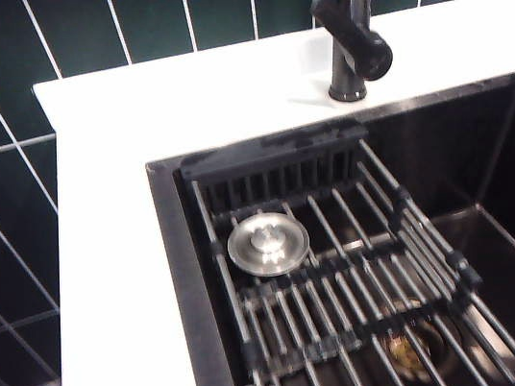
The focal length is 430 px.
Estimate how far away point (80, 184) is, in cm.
45.2
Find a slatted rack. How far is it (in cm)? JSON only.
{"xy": [360, 292], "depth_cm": 42.9}
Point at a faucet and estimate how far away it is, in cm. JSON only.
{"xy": [362, 57], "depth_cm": 44.9}
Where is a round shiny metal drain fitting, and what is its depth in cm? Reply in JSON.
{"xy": [268, 244], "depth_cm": 45.2}
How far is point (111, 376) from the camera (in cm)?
30.6
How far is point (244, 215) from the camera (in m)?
0.504
